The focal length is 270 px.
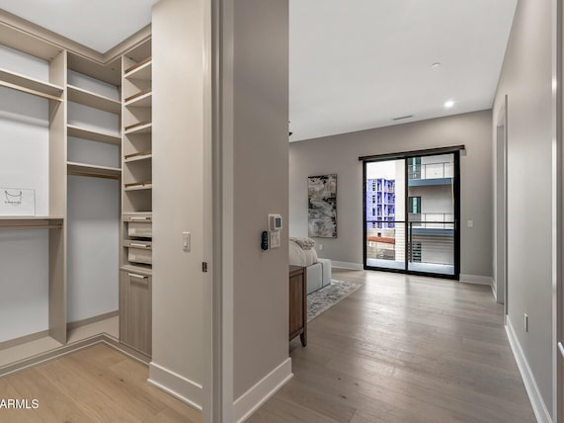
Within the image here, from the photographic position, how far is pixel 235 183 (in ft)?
5.12

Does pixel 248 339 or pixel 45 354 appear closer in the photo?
pixel 248 339

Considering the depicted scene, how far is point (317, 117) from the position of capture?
16.5 ft

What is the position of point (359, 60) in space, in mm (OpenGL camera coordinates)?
(886, 1727, -3119)

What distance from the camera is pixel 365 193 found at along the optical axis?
19.0ft

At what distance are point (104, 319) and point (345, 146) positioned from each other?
5.22m

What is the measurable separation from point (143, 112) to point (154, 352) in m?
2.09

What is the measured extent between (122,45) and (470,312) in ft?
15.5

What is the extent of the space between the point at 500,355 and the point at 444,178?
11.7 feet

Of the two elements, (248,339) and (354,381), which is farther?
(354,381)

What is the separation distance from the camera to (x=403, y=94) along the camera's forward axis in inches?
158

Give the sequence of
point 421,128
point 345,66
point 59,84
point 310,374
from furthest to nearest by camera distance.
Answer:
point 421,128
point 345,66
point 59,84
point 310,374

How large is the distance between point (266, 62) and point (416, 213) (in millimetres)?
4703

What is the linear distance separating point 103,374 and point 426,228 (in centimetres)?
540

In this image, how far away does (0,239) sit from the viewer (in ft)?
7.81

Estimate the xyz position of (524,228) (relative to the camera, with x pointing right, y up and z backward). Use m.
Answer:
(1.78, -0.13, -1.99)

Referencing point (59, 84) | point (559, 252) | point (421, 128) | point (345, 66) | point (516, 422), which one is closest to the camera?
point (559, 252)

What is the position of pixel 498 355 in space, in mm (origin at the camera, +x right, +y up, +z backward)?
(1856, -1230, -2322)

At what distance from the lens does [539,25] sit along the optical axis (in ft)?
5.29

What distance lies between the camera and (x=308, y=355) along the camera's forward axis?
7.78 ft

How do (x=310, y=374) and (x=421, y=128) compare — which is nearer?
(x=310, y=374)

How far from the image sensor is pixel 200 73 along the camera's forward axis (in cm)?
178

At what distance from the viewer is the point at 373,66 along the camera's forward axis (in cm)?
325
